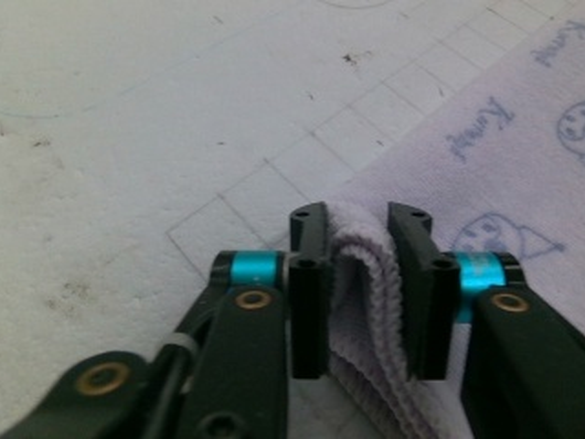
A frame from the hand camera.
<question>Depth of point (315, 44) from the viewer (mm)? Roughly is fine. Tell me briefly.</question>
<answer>Approximately 162 millimeters.</answer>
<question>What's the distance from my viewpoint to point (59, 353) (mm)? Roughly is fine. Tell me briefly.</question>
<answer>102 millimeters, roughly.</answer>
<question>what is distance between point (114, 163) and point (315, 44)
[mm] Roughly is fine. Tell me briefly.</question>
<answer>About 91 millimeters, straight-line.</answer>
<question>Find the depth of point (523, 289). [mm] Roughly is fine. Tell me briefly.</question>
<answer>Close to 71 millimeters.</answer>
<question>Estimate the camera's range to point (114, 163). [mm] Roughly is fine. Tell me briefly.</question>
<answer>The camera is 130 millimeters from point (114, 163).</answer>
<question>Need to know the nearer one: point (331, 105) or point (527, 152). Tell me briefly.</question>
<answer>Point (527, 152) sits closer.</answer>
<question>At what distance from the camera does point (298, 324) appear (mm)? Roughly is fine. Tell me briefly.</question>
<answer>Maybe 74 millimeters.</answer>
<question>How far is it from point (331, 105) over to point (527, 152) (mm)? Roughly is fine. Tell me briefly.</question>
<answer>68 millimeters or so.</answer>
